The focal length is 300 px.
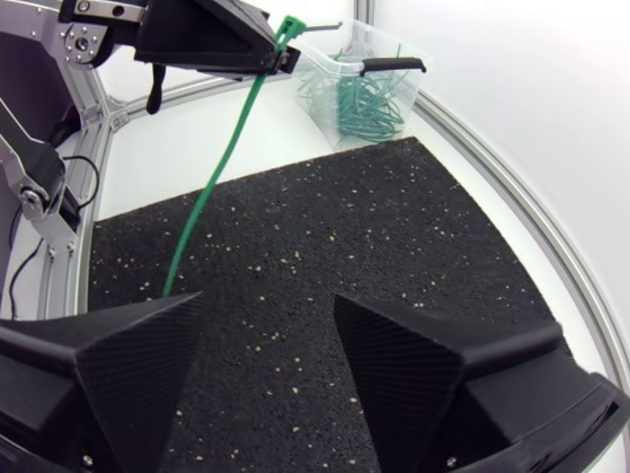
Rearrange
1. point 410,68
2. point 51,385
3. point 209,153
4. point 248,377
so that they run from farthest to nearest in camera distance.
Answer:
point 209,153, point 410,68, point 248,377, point 51,385

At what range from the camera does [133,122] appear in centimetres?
58.1

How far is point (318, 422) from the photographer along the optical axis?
9.95 inches

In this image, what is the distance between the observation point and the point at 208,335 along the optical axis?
301 millimetres

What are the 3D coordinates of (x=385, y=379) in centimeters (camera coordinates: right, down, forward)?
(2.1, 4.0, 7.6)

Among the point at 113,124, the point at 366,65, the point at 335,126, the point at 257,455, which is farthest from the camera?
the point at 113,124

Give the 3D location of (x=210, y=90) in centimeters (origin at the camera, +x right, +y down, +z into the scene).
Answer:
(-24.9, -36.1, 63.8)

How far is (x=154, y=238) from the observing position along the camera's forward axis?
0.374 metres

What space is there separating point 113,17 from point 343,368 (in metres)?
0.340

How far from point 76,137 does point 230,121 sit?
44.9 centimetres

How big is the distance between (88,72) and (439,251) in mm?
777

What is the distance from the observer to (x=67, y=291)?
29.2 centimetres

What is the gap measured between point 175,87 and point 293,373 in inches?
27.07

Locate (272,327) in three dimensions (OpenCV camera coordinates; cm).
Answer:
(-4.4, 9.9, 31.1)

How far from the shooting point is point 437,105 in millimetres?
564

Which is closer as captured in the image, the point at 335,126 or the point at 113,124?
the point at 335,126

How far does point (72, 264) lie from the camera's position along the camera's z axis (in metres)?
0.314

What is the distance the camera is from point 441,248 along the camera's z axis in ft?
1.237

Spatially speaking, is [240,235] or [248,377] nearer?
[248,377]

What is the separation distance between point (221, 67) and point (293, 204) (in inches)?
12.27

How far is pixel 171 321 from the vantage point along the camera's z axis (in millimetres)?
75

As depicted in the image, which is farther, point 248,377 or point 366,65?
point 366,65

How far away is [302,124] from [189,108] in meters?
0.283
